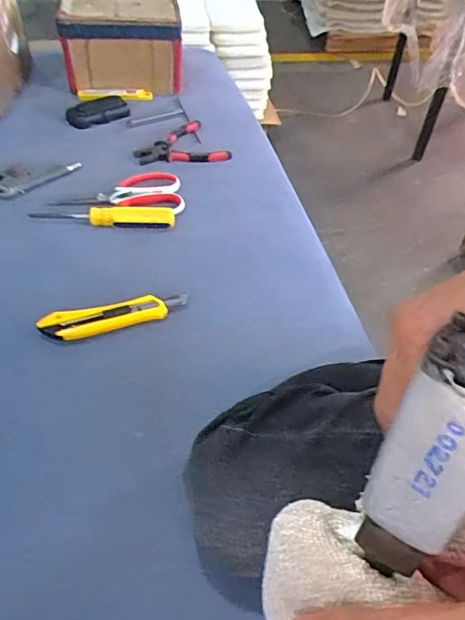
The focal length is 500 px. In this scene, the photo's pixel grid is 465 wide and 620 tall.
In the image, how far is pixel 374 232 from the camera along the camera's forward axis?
1960mm

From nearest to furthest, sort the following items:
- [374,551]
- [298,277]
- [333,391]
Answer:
[374,551] → [333,391] → [298,277]

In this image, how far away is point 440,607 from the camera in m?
0.210

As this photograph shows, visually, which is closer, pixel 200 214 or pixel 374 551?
pixel 374 551

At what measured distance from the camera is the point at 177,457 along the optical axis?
18.71 inches

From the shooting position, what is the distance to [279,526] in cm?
27.7

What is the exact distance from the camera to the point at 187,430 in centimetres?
49.5

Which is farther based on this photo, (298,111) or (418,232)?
(298,111)

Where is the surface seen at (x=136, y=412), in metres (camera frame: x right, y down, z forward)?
(-0.096, 0.103, 0.497)

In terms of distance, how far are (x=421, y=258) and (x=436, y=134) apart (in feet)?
2.543

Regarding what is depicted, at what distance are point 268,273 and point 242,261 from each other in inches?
1.58

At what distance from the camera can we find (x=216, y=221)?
71.9cm

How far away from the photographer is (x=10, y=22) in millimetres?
911

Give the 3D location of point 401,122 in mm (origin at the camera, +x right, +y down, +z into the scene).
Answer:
(895, -996, 2632)

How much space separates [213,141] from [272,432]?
0.626m

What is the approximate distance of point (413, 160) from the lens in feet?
7.878

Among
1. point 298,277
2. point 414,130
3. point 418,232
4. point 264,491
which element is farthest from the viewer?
point 414,130

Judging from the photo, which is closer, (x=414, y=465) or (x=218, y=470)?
(x=414, y=465)

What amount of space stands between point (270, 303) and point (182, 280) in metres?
0.113

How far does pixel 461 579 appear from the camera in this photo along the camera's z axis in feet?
0.755

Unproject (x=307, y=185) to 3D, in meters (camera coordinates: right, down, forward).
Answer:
(0.323, -0.538, 2.140)

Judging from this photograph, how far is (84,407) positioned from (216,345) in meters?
0.158

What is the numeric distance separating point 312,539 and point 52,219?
57.9cm
